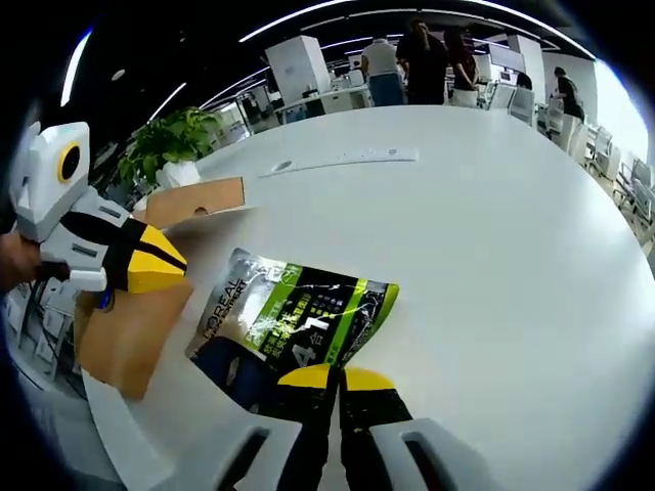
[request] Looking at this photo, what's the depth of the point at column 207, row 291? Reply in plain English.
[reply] 203 millimetres or so.
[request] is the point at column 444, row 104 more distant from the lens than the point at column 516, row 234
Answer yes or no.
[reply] Yes.
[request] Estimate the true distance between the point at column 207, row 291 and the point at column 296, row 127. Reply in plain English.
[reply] I'd say 756 millimetres.
